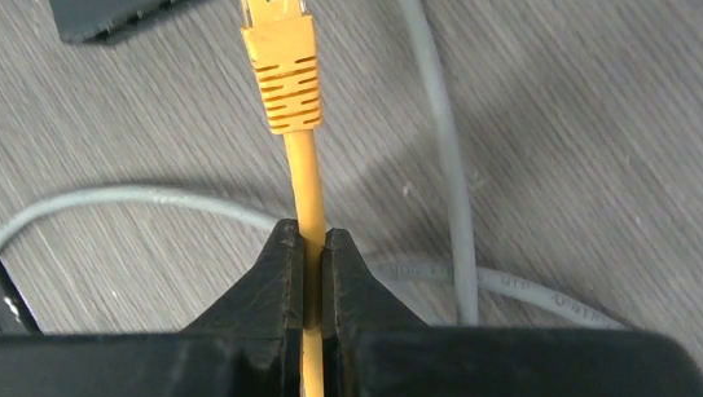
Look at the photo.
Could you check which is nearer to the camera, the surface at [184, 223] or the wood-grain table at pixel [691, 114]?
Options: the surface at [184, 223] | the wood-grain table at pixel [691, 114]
the wood-grain table at pixel [691, 114]
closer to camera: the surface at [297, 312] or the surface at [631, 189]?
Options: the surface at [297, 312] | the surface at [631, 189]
the surface at [297, 312]
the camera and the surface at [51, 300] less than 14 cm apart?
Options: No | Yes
No
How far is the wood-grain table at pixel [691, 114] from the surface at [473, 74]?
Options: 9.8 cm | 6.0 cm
6.0 cm
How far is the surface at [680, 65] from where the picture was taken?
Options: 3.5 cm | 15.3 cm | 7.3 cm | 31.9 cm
15.3 cm
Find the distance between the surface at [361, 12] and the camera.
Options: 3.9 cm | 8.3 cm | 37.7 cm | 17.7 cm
17.7 cm
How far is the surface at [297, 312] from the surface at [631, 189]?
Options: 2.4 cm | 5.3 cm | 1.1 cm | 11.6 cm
11.6 cm
